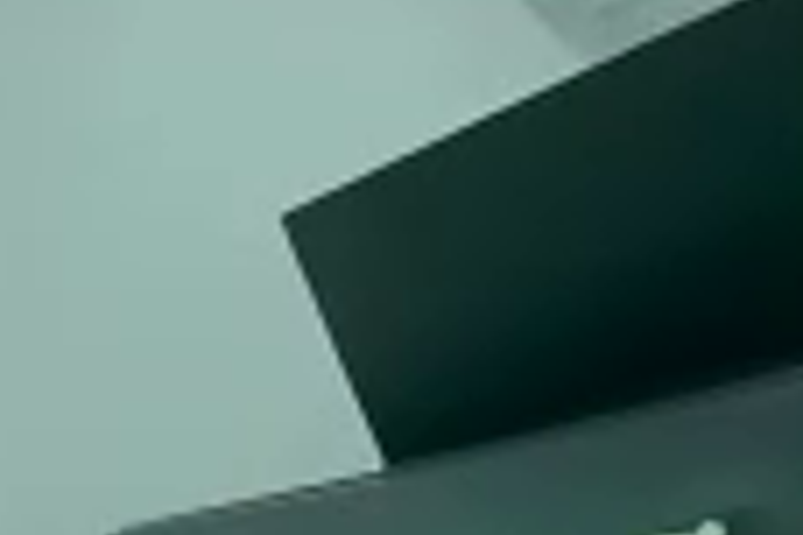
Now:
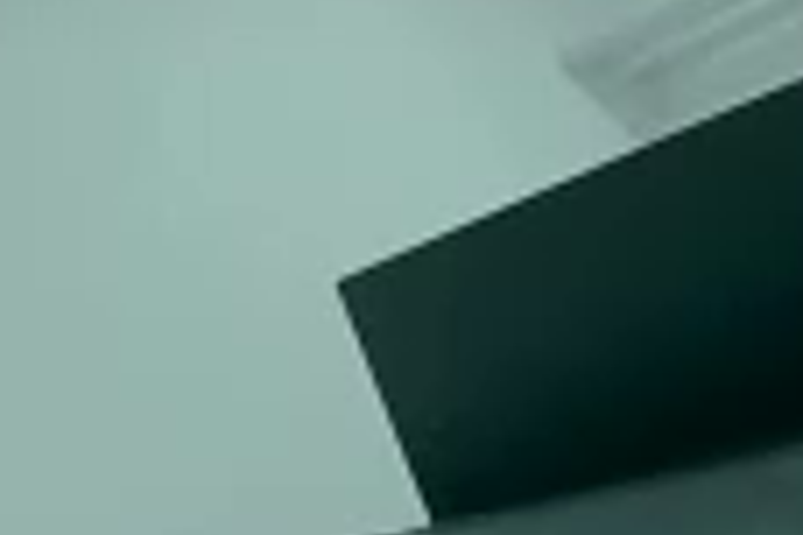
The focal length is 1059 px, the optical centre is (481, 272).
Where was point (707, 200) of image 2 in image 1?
[667, 120]
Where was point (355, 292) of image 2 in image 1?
[300, 225]
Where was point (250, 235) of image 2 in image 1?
[201, 188]
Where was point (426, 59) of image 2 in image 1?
out of view
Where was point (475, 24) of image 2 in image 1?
out of view
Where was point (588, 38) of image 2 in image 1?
out of view
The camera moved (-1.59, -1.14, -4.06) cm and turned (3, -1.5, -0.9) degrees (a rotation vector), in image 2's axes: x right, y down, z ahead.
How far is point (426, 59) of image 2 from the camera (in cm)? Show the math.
In image 1: out of view, so can't triangulate
Estimated depth ≈ 304.7 cm
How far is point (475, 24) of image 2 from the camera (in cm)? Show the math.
In image 1: out of view, so can't triangulate
Estimated depth ≈ 329.7 cm
